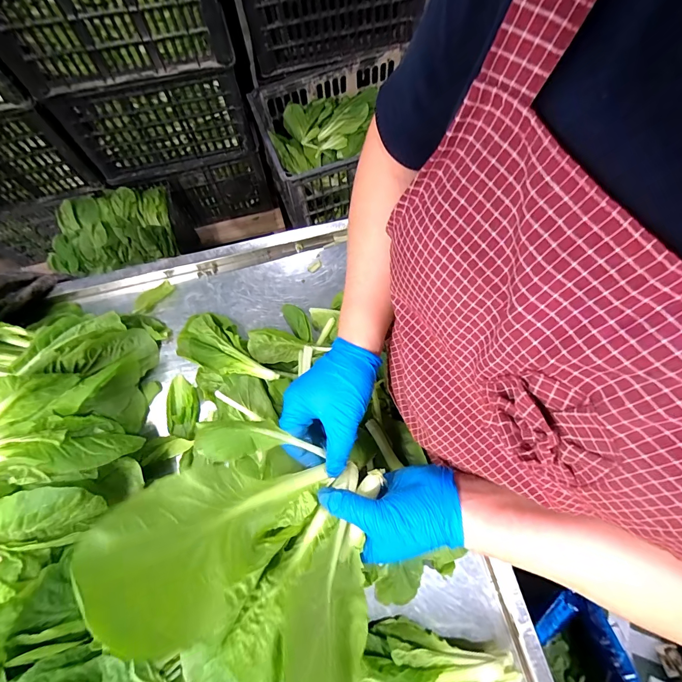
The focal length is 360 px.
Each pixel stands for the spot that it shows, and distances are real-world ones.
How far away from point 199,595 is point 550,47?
36.1 cm

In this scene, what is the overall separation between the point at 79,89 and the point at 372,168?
3.266 feet

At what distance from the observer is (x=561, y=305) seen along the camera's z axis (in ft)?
0.557

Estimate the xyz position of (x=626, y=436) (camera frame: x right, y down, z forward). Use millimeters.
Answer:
(136, 46, 170)

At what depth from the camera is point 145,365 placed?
51.7cm

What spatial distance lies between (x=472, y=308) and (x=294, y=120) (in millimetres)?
1123

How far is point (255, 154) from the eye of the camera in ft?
3.965

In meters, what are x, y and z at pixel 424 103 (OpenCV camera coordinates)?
(0.063, -0.178, 0.267)

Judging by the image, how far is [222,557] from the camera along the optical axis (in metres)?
0.269

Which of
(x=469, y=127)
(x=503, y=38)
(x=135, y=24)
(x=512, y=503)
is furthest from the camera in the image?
(x=135, y=24)

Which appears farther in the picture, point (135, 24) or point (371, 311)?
point (135, 24)

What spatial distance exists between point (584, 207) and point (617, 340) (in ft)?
0.195

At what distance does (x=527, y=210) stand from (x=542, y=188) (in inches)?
0.41

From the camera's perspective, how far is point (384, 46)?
3.337 feet

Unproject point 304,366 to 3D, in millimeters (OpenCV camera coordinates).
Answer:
(-51, 36, 498)

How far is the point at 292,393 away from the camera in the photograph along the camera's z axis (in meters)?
0.341

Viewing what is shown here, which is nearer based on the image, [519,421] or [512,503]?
[519,421]

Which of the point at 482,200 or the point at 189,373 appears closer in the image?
the point at 482,200

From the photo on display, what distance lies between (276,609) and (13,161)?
1.385 metres

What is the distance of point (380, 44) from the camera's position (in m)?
1.060

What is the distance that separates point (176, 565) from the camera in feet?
0.807

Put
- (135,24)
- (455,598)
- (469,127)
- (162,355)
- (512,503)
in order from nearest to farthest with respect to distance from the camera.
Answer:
1. (469,127)
2. (512,503)
3. (455,598)
4. (162,355)
5. (135,24)

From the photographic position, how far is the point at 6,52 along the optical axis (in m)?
0.791
